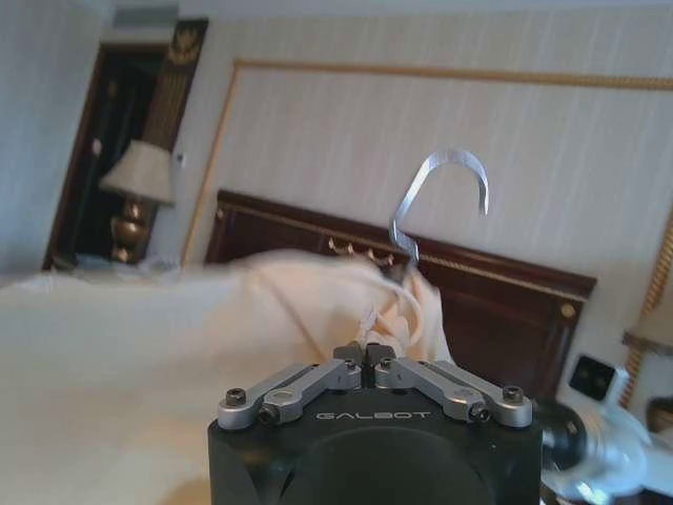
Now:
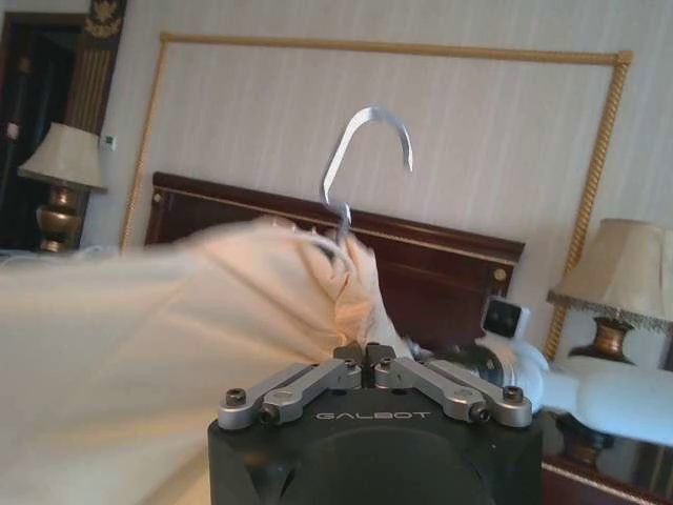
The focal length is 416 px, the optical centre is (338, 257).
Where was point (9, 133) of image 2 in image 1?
[94, 149]
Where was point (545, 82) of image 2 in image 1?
[625, 110]
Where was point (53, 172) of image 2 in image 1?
[128, 185]
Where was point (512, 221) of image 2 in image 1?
[583, 254]
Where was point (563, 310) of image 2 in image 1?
[640, 355]
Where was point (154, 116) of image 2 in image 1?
[222, 136]
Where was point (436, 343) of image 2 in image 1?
[495, 379]
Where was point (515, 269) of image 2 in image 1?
[585, 306]
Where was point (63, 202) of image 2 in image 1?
[135, 214]
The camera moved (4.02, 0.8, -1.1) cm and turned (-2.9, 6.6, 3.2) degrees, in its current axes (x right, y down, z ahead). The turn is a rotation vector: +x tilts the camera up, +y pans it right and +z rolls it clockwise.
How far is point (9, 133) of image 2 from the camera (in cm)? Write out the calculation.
Same point in image 1: (94, 149)
Lens distortion: small
With the camera's turn undone = (94, 149) rotated by (2.9, -6.6, -3.2) degrees = (13, 133)
Shift in x = 13 - 9 = 4 px, too small to triangulate
Depth: about 305.5 cm
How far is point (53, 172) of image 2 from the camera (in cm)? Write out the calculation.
Same point in image 1: (128, 185)
Lens distortion: small
With the camera's turn undone = (128, 185) rotated by (2.9, -6.6, -3.2) degrees = (57, 171)
Shift in x = 57 - 53 = 4 px, too small to triangulate
Depth: about 221.1 cm
